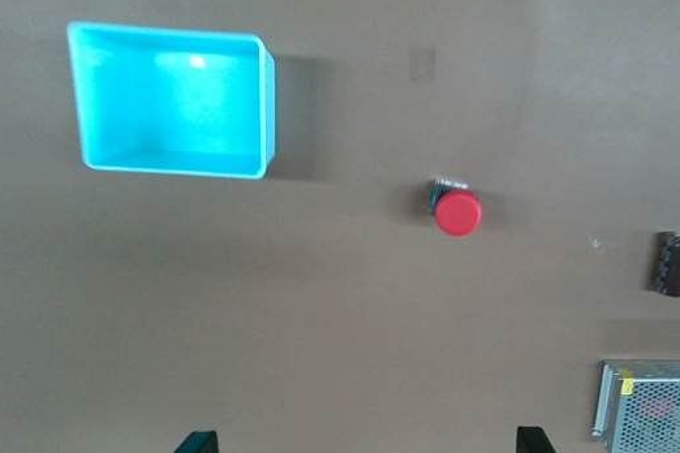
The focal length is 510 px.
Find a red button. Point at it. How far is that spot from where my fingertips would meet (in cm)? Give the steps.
Where the fingertips would meet: at (371, 441), depth ~ 16.4 cm
Red button: at (457, 212), depth ~ 41.9 cm
Forward = object depth - fingertip depth = 41.9 - 16.4 = 25.5 cm
Right of the fingertips ~ 5.6 cm
Down from the fingertips ~ -9.3 cm
Distance = sqrt(forward**2 + right**2 + down**2) = sqrt(25.5**2 + 5.6**2 + (-9.3)**2) = 27.7 cm
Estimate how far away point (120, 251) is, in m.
0.496
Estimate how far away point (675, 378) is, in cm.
51.6
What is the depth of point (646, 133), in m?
0.478
